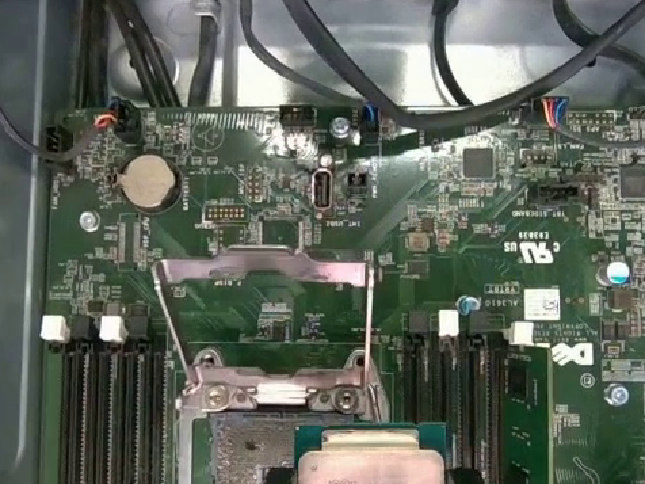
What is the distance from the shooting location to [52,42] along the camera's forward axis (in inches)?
8.45

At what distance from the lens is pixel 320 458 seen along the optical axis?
15.0cm

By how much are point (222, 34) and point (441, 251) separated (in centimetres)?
12.7

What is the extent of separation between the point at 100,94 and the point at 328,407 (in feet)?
0.51

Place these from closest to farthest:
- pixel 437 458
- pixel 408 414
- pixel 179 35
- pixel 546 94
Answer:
1. pixel 437 458
2. pixel 408 414
3. pixel 546 94
4. pixel 179 35

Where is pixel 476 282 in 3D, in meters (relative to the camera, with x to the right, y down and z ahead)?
(0.056, 0.015, 0.195)

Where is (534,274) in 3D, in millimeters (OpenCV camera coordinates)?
(78, 12, 194)

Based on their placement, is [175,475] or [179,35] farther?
[179,35]

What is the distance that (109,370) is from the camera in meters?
0.20

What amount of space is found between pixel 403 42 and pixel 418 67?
12 millimetres

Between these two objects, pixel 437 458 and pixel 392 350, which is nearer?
pixel 437 458

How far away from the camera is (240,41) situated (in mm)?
228

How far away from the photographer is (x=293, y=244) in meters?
0.20

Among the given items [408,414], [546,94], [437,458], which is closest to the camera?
[437,458]

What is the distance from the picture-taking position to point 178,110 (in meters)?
0.21

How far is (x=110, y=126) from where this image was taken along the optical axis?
0.21 metres

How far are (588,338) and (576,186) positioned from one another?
0.06 meters

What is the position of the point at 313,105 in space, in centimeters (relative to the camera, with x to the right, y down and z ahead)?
(-0.3, -5.1, 20.7)

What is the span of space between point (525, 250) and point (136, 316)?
0.458ft

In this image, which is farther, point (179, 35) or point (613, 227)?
point (179, 35)

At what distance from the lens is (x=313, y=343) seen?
19.5 centimetres

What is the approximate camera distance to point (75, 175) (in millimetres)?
209

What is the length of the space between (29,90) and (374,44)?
13.2 cm
